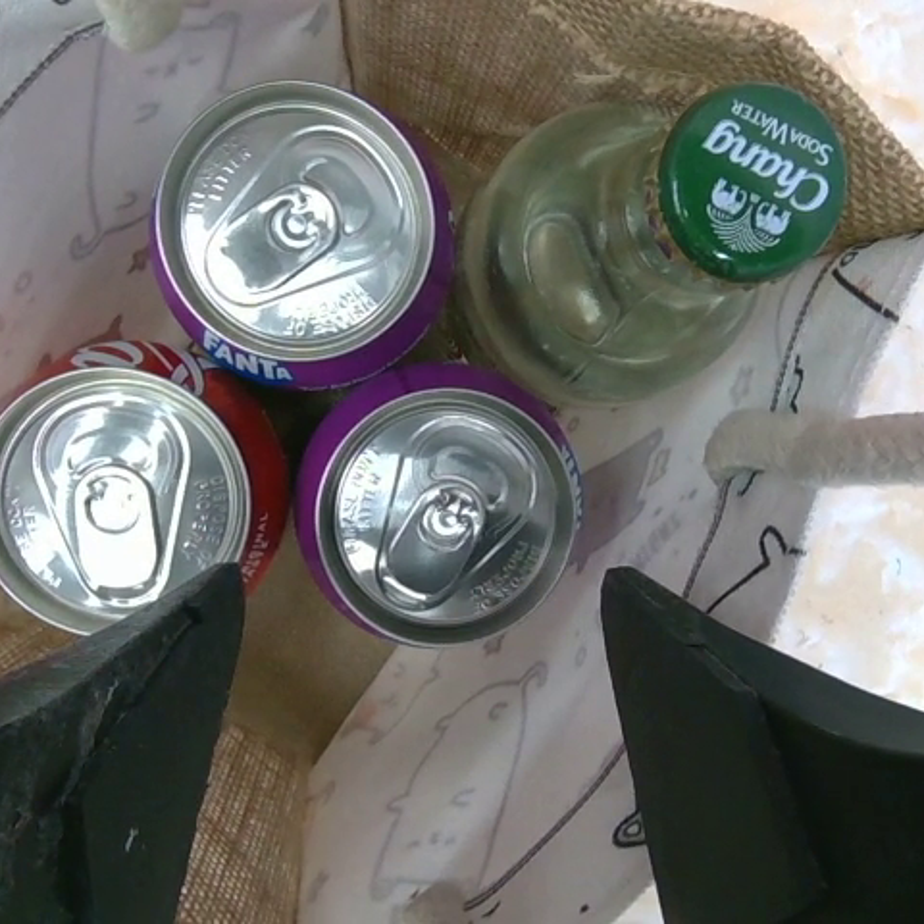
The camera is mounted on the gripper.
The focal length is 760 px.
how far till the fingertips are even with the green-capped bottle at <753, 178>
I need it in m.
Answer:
0.011 m.
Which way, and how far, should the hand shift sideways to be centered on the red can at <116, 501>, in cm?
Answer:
Left: 6.0 cm.
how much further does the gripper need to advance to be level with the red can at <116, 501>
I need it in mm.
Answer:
9 mm.
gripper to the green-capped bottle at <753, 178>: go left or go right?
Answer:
Right.
